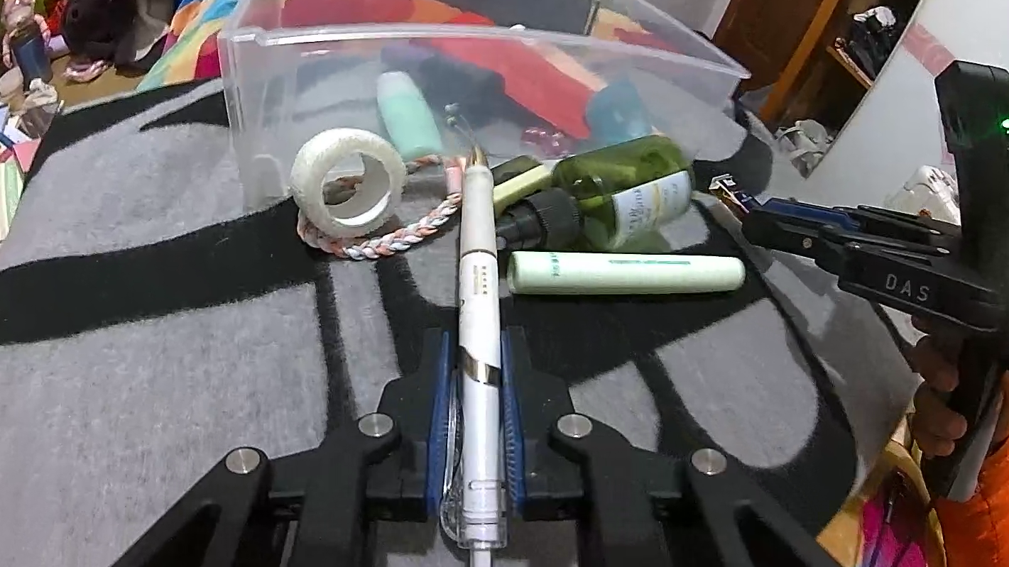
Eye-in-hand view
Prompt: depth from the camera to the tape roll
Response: 0.16 m

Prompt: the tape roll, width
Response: 0.04 m

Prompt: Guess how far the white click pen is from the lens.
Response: 0.08 m

